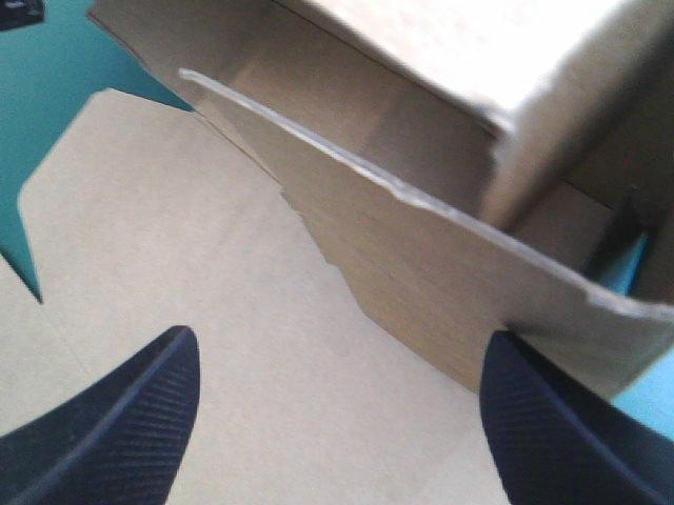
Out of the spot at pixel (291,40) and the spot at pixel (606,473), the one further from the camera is the spot at pixel (291,40).
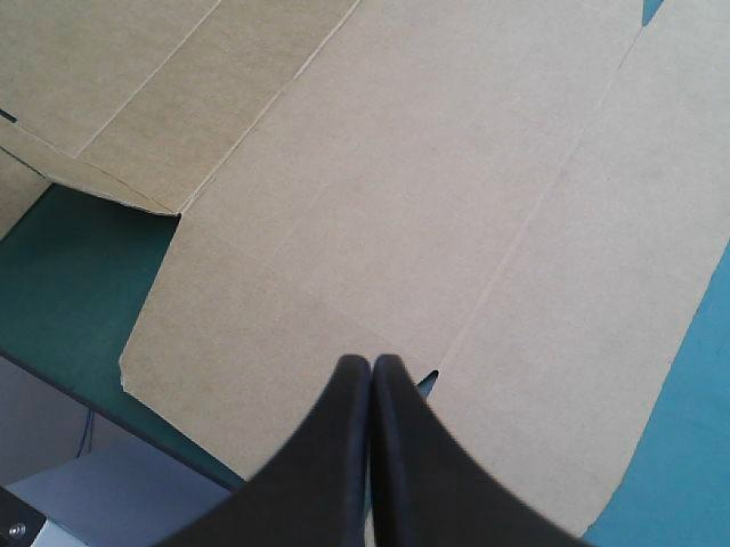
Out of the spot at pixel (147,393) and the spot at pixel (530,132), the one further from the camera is the spot at pixel (530,132).
